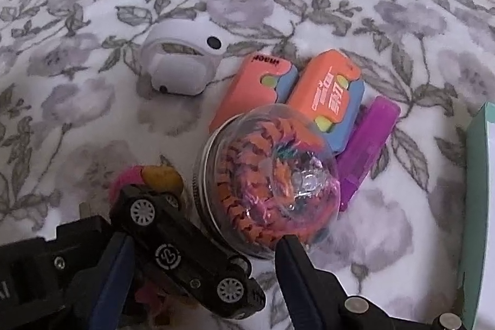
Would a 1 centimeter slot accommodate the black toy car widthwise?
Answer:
no
